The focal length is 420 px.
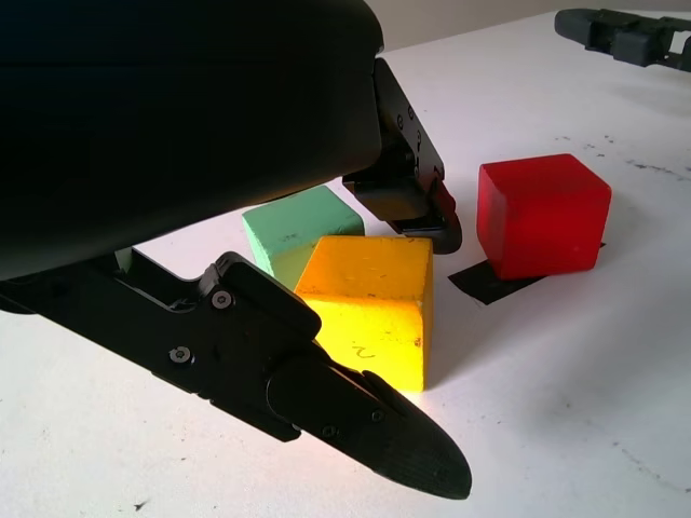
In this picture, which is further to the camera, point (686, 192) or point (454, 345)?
point (686, 192)

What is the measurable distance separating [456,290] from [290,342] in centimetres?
15.0

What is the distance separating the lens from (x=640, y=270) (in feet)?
0.73

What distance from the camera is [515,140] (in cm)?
36.9

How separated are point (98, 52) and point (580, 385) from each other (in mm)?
191

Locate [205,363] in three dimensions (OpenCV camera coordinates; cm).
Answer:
(-2.7, 2.1, 8.3)

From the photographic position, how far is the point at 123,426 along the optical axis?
185 mm

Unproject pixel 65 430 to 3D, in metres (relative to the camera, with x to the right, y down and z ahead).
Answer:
(-0.125, 0.078, 0.188)

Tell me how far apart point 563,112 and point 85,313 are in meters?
0.45

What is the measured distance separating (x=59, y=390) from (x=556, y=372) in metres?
0.23

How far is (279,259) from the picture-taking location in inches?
7.38

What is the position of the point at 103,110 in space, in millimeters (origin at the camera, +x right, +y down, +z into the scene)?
(-28, -17, 49)

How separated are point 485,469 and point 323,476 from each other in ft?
0.19

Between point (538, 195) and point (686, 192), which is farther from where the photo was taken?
point (686, 192)

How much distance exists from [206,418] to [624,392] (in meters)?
0.17

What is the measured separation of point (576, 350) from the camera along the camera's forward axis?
0.607 ft

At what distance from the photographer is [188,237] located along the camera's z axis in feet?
1.01

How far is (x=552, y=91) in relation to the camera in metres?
0.46

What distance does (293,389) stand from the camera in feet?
0.29

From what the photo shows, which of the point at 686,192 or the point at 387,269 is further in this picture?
the point at 686,192

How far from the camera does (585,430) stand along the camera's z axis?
157 millimetres
